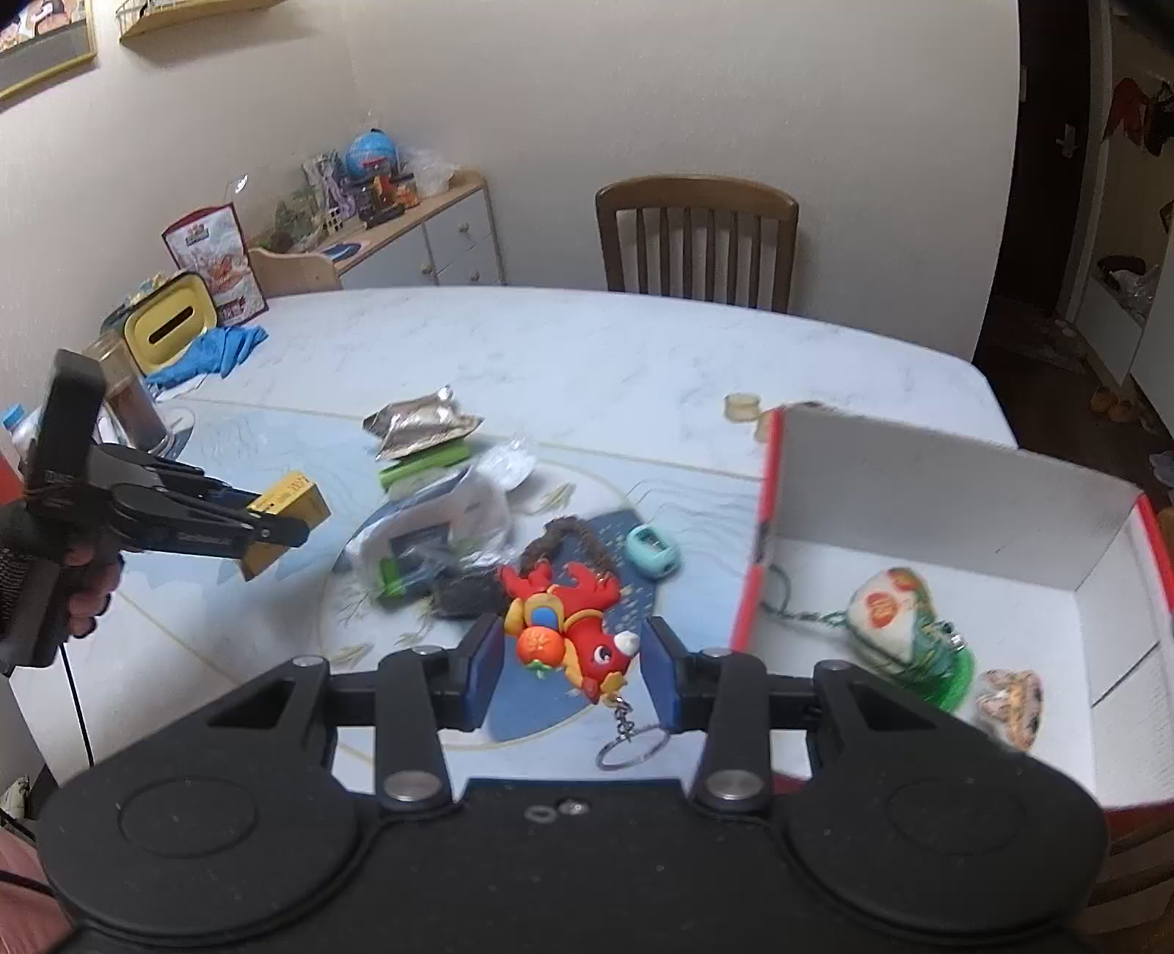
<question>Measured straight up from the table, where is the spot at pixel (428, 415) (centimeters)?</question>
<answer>3.8 centimetres</answer>
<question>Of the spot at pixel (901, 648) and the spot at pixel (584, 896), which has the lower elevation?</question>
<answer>the spot at pixel (901, 648)</answer>
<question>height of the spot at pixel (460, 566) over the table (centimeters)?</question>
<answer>4.2 centimetres</answer>
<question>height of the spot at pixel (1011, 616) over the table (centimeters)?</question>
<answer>0.0 centimetres</answer>
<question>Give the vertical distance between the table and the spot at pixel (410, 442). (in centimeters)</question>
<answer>2.8 centimetres</answer>
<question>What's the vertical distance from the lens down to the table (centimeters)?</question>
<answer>29.6 centimetres</answer>
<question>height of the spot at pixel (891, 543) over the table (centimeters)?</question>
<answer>1.6 centimetres</answer>
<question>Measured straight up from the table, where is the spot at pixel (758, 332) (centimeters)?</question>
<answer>0.0 centimetres</answer>
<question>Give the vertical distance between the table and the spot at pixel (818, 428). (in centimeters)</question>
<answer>9.8 centimetres</answer>
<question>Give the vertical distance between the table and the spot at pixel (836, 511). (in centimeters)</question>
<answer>3.6 centimetres</answer>
